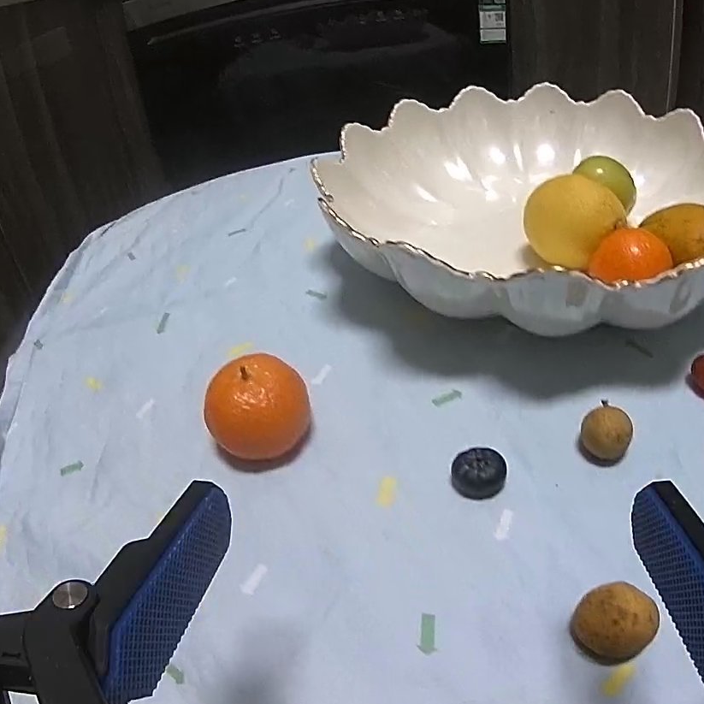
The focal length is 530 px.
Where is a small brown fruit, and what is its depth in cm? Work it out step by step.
Position in the image: (606, 432)
Edge pixels: (593, 456), (617, 408)
Span in the image = √((617 - 593)² + (456 - 408)²) = 54 px
Actual span ≈ 2.2 cm
Depth = focal length · actual span / span in the image = 530 · 2.2 / 54 = 21.6 cm
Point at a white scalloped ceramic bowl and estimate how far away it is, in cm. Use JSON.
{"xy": [420, 197], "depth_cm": 36.9}
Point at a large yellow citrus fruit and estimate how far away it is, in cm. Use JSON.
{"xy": [572, 212], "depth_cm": 26.4}
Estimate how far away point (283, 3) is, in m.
0.635
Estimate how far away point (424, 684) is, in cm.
14.1
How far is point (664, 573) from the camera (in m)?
0.091
